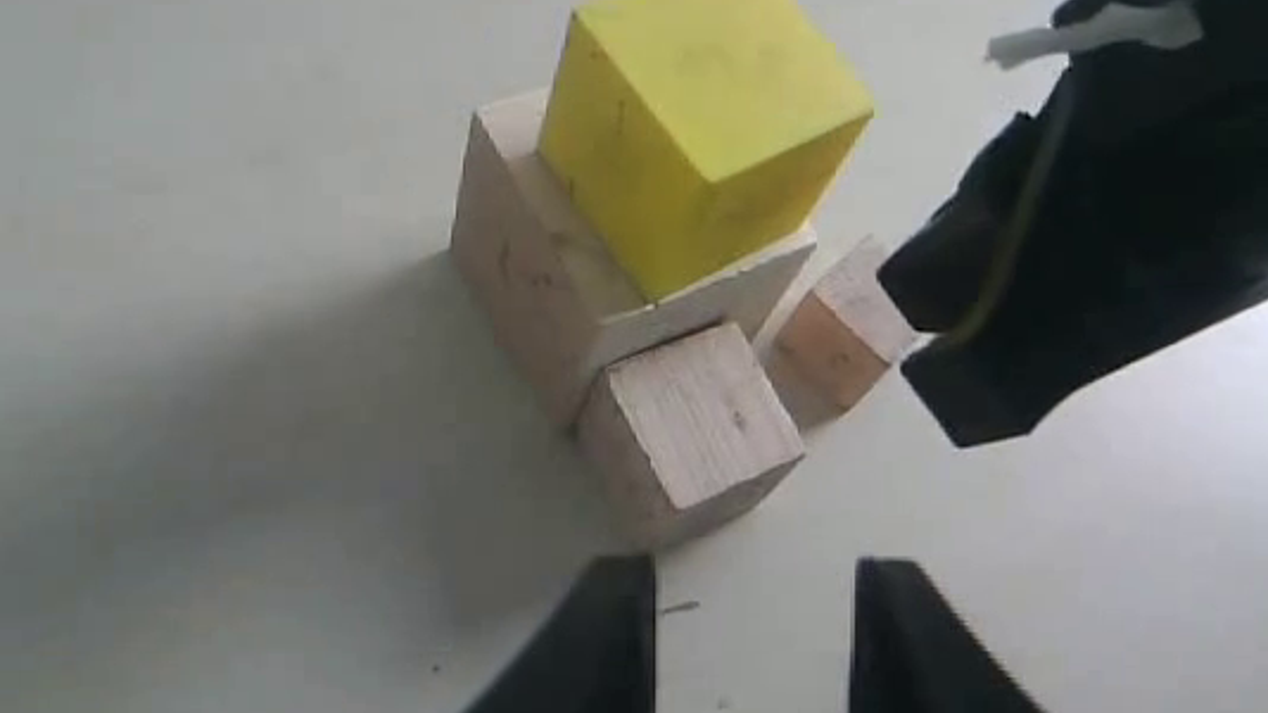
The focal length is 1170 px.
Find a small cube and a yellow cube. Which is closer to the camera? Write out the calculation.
Small cube: at (689, 438), depth ≈ 35.6 cm
Yellow cube: at (704, 117), depth ≈ 29.4 cm
Comparison: 29.4 < 35.6
Closer: yellow cube
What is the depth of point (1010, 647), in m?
0.411
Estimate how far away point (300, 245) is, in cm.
39.9
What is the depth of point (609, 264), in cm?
33.7
